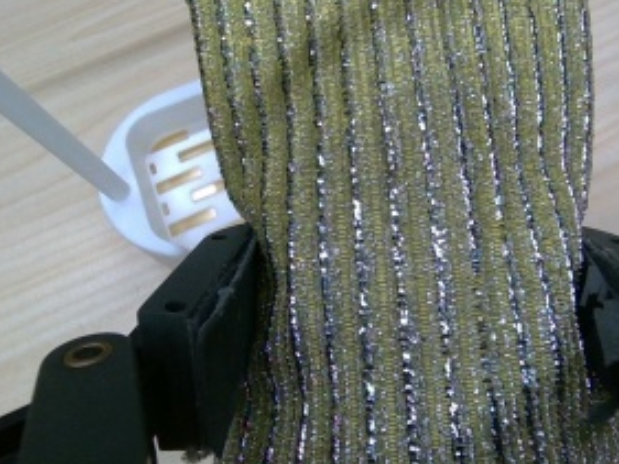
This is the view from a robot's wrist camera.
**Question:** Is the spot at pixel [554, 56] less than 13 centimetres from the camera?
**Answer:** Yes

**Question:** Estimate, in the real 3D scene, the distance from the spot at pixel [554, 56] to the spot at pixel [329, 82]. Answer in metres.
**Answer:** Close to 0.039 metres.

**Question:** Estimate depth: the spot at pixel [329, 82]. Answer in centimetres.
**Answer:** About 8.0 centimetres from the camera.

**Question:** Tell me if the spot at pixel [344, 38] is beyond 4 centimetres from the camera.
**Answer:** Yes

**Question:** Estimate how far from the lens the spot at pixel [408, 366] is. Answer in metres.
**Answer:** It's roughly 0.072 metres from the lens.

